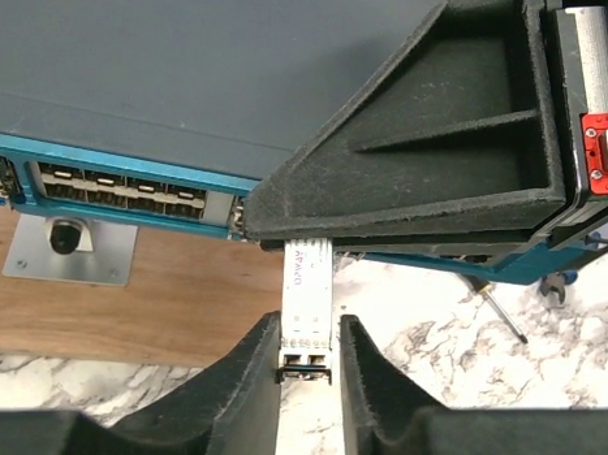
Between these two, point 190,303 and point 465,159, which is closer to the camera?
point 465,159

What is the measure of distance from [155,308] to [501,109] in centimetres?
38.2

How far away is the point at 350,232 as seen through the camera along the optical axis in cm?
13.6

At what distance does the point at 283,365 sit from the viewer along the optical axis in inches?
5.14

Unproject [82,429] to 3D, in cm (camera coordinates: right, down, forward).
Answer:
(-1.7, 1.5, 3.8)

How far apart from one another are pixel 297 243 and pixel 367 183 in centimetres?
2.5

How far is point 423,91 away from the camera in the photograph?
0.465ft

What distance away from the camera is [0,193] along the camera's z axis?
0.185 m

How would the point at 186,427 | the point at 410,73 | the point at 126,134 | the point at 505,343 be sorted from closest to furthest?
the point at 186,427
the point at 410,73
the point at 126,134
the point at 505,343

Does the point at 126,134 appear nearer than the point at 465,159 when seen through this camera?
No

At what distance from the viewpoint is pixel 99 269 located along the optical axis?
0.460 m

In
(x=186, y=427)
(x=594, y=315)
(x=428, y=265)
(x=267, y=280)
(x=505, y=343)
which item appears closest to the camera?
(x=186, y=427)

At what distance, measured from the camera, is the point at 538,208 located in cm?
11.9

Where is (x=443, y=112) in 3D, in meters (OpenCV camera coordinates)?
(0.038, -0.031, 0.139)

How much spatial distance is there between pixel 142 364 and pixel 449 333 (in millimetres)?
305

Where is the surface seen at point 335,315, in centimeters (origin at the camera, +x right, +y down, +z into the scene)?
(3.2, 8.8, 50.7)

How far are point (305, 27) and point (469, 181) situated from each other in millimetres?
138

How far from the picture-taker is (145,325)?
44.4cm

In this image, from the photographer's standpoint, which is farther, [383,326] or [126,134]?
[383,326]

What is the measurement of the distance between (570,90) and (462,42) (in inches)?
1.50

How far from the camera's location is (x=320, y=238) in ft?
0.460

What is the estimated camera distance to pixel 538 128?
0.122m

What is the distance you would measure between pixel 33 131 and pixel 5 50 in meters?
0.036
